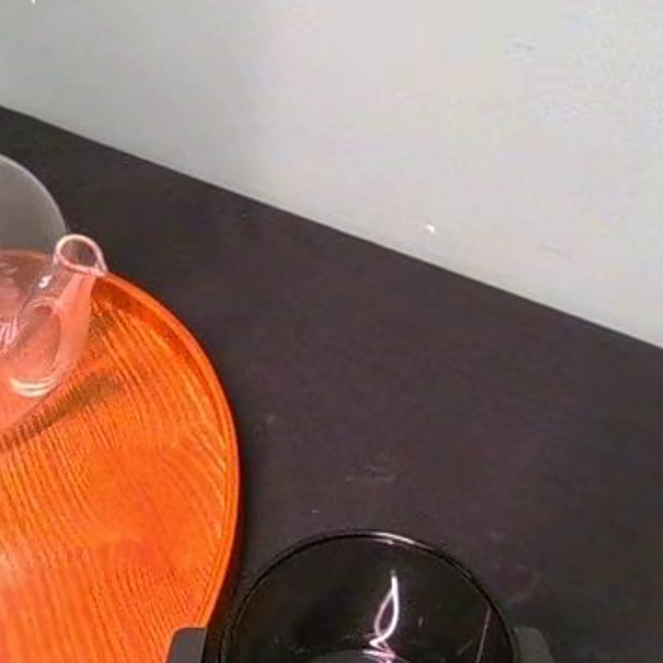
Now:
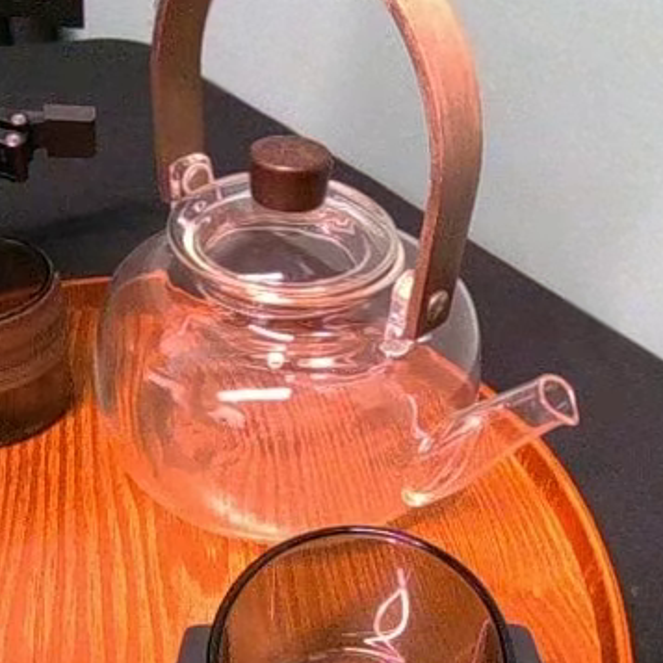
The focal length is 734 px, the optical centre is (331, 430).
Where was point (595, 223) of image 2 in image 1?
[219, 107]
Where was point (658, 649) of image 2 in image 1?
[288, 460]
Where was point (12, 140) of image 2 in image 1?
out of view
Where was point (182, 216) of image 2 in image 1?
out of view
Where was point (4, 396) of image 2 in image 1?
out of view
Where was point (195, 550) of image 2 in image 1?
out of view
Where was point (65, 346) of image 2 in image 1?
out of view
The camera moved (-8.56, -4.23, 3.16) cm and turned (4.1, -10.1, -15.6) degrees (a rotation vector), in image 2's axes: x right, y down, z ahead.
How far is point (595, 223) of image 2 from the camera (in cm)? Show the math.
Match in image 1: (219, 107)
Lens distortion: small
With the camera's turn undone = (219, 107) rotated by (-4.1, 10.1, 15.6) degrees = (430, 167)
Shift in x = 430 - 595 = -165 px
Pixels from centre = 430 - 331 = 99 px
Depth = (focal length * move right - pixels from centre * move ahead) / shift = (734 * (-8.56) - 99 * 3.16) / (-165) = (-6283.04 - 312.84) / (-165) = -6595.88 / (-165) = 40.0 cm
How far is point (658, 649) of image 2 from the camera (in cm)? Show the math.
Match in image 1: (288, 460)
Lens distortion: small
With the camera's turn undone = (288, 460) rotated by (-4.1, 10.1, 15.6) degrees = (403, 517)
Shift in x = 403 - 658 = -255 px
Pixels from centre = 403 - 331 = 72 px
Depth = (focal length * move right - pixels from centre * move ahead) / shift = (734 * (-8.56) - 72 * 3.16) / (-255) = (-6283.04 - 227.52) / (-255) = -6510.56 / (-255) = 25.5 cm
